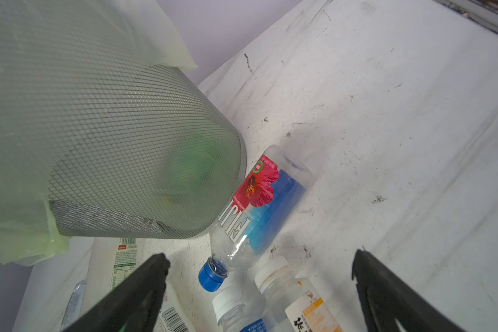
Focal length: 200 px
Prompt: distance left right from fingers to the Fiji bottle at [254, 211]?
Response: left: 0.5 cm

Prompt: What's the distance from my viewpoint to the Fiji bottle at [254, 211]?
Response: roughly 22.0 cm

